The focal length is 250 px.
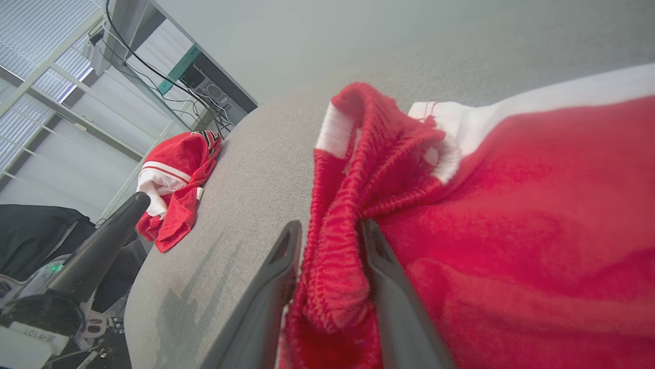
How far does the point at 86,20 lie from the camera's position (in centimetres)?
207.4

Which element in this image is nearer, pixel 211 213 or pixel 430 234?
pixel 430 234

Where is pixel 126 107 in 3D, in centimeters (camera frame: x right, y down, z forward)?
(-192.5, -93.3, 236.8)

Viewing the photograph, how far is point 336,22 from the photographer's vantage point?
22.12 inches

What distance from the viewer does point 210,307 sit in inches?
8.64

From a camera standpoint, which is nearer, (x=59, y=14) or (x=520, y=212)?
(x=520, y=212)

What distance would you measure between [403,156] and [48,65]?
3.262 metres

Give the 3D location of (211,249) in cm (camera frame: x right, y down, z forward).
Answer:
(-12.3, 4.8, 27.0)

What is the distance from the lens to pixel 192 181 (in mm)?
400

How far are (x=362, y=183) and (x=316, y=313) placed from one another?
5.2 cm

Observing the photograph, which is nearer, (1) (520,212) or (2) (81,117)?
(1) (520,212)

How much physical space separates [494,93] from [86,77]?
3.193m

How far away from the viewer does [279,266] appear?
87 mm

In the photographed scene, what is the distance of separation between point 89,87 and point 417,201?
3.170 meters

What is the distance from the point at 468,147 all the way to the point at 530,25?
131mm

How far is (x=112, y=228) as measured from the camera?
0.213 m

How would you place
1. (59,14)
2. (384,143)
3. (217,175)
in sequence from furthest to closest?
(59,14) → (217,175) → (384,143)

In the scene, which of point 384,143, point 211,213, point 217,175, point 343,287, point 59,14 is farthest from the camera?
point 59,14

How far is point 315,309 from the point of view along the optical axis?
84mm

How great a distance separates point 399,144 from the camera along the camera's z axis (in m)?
0.117

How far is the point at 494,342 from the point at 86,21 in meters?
3.373

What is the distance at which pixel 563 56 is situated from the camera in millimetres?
137

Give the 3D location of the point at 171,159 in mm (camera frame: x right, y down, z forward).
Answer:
(-245, -72, 396)
